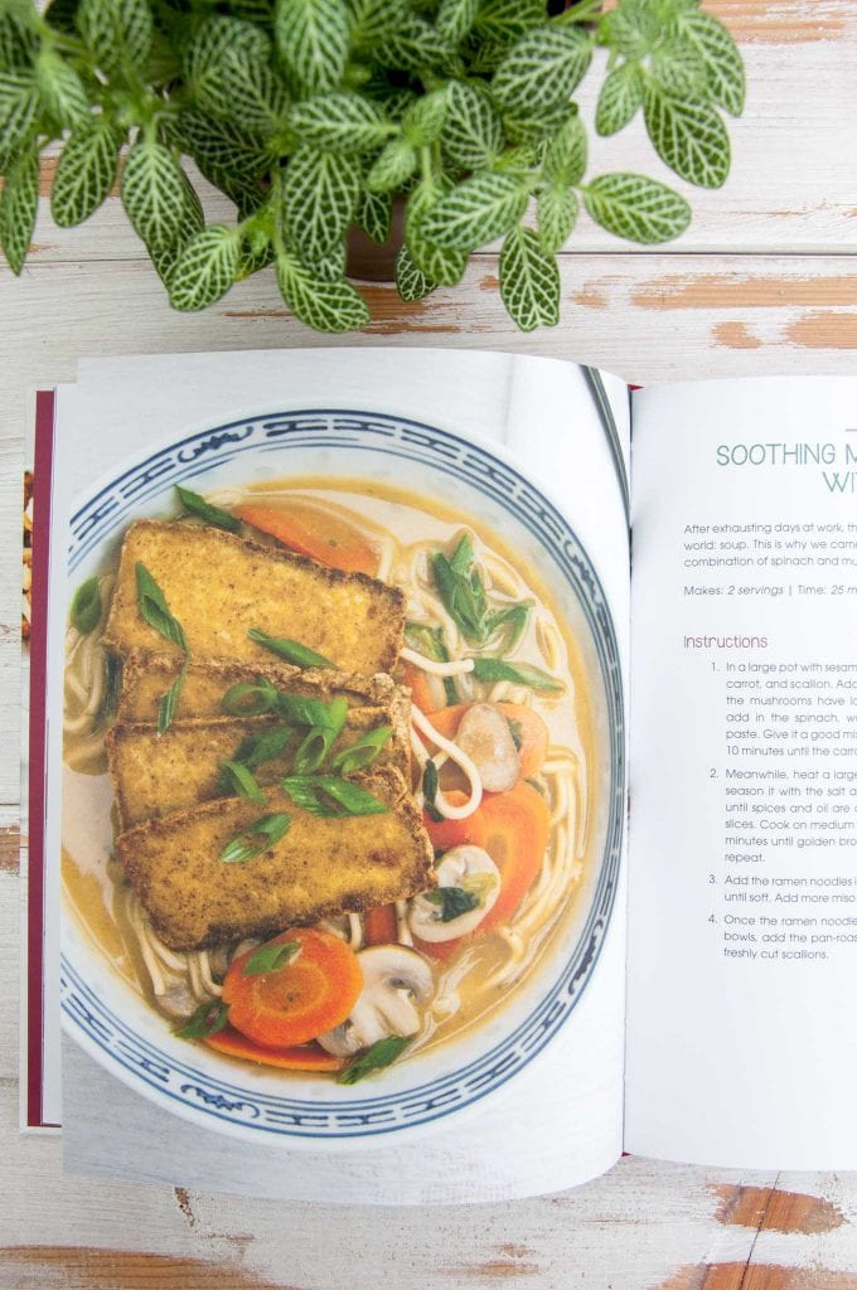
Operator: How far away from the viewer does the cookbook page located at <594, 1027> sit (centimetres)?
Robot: 46 centimeters
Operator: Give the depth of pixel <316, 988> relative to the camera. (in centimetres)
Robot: 45 centimeters
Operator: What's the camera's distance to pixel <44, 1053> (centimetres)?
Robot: 49 centimeters
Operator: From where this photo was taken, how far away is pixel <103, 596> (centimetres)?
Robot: 46 centimeters
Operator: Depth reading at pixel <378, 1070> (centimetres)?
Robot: 45 centimeters
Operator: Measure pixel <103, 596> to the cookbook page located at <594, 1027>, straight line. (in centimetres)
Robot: 19 centimeters
